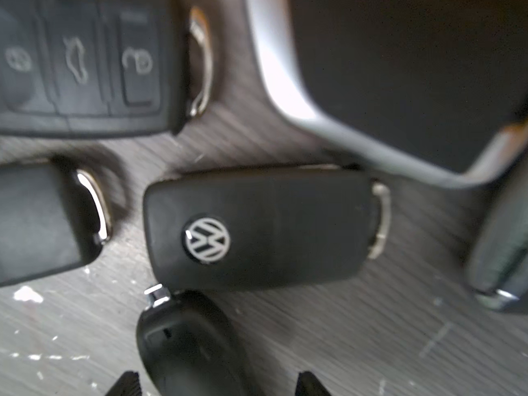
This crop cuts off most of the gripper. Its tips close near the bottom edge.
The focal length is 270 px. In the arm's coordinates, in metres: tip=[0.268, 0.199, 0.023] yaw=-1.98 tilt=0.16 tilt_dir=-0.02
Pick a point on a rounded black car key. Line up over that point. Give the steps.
Rounded black car key: at (205, 388)
Where the gripper would land: (228, 383)
Offset right in the image ≈ -0.006 m
Offset up in the image ≈ 0.005 m
Image right, in the arm's axes = (cos(yaw), sin(yaw)) = (cos(-1.98), sin(-1.98)) = (-0.398, -0.917)
Image up, in the arm's axes = (-sin(yaw), cos(yaw)) = (0.917, -0.398)
Move = offset right × image right + offset up × image up = -0.006 × (-0.398, -0.917) + 0.005 × (0.917, -0.398) = (0.007, 0.004) m
Target = tip + move = (0.268, 0.199) + (0.007, 0.004) = (0.275, 0.203) m
Distance to move = √(0.007² + 0.004²) = 0.008 m
Lined up to begin with (within 0.02 m)? 0.008 < 0.02, so yes
